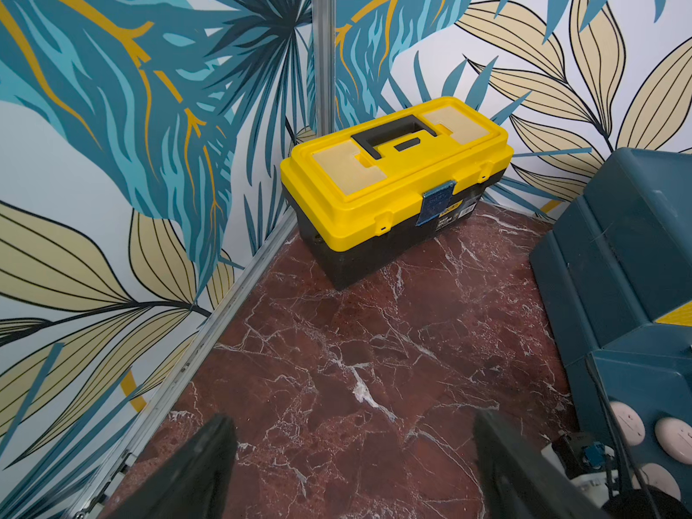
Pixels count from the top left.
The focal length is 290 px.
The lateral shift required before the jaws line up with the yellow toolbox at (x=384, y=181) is 4.1 cm to the right.
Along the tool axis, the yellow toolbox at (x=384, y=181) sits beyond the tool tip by 32.3 cm.
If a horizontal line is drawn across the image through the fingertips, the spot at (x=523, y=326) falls above it.
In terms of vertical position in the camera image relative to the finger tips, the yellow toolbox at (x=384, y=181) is further up.
